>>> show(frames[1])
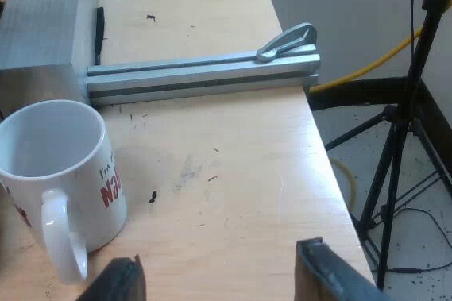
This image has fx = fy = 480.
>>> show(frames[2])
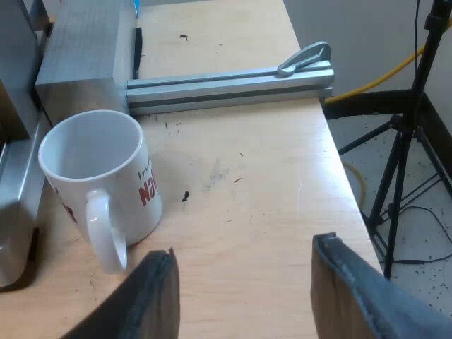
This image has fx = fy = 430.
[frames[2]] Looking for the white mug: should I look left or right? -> left
